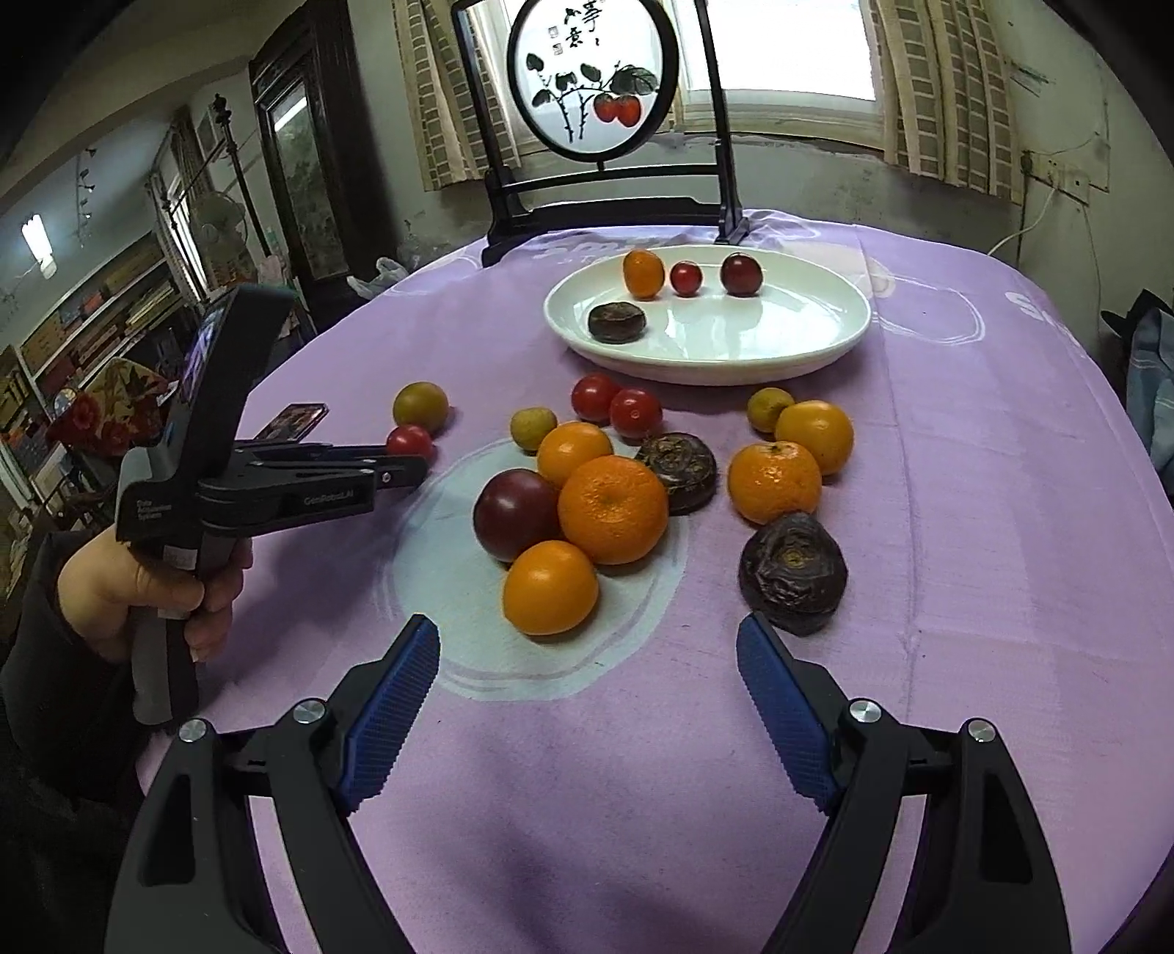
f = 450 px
Prompt: If a laser dot intended for the wrinkled dark fruit at 793,573 fell on the orange fruit at 551,587, would the dot be off to the left or right of where it should be?
Response: left

Prompt: Turning the picture a quarter turn clockwise, is the dark plum then above or below the wrinkled dark fruit at 793,573?
Response: above

